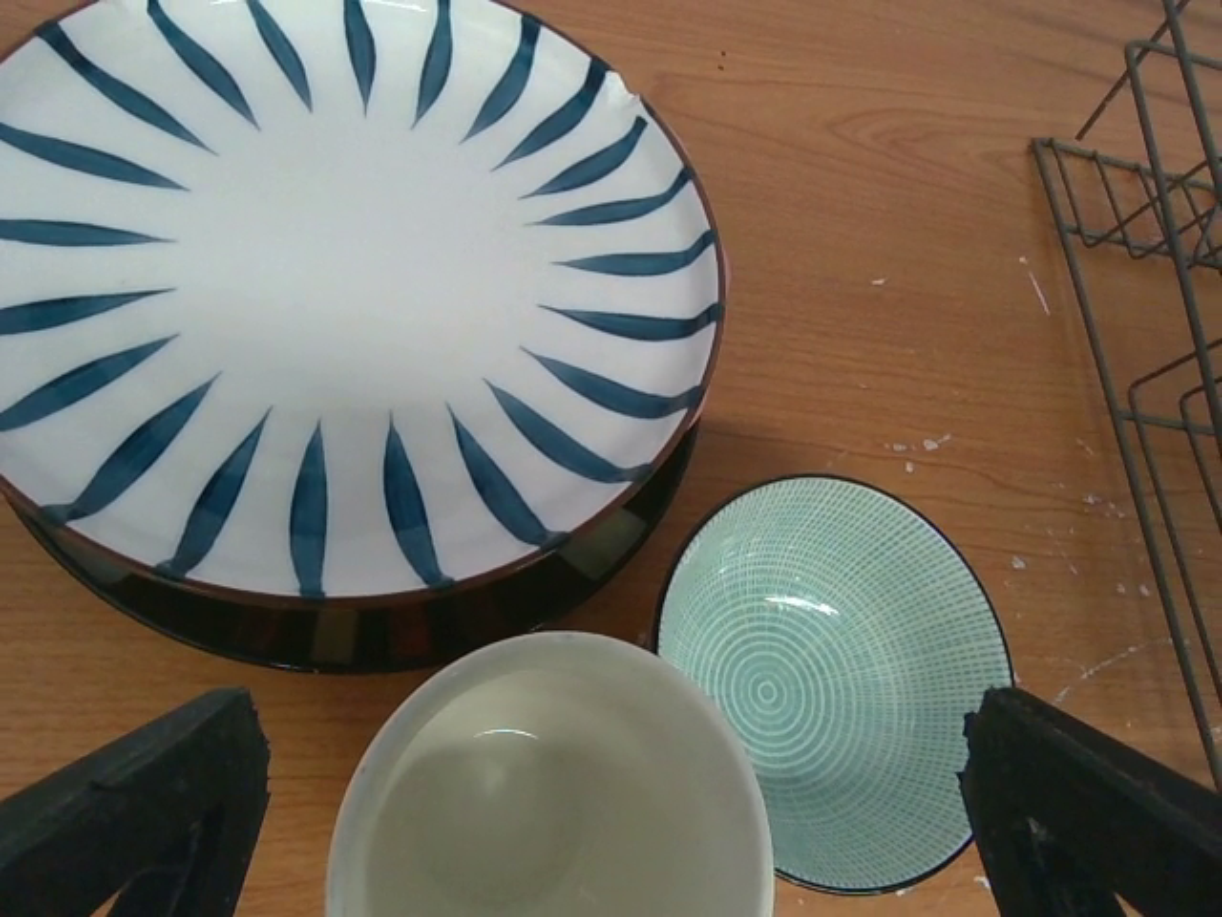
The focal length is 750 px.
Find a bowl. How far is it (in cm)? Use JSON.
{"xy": [837, 629], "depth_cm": 25.6}
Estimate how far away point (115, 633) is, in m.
0.215
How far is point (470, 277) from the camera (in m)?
0.213
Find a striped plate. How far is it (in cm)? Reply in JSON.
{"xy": [363, 291], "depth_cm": 20.4}
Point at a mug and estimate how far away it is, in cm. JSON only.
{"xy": [558, 774], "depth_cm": 23.2}
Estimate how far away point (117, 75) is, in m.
0.207
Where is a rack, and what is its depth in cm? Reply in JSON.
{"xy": [1121, 209], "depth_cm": 40.6}
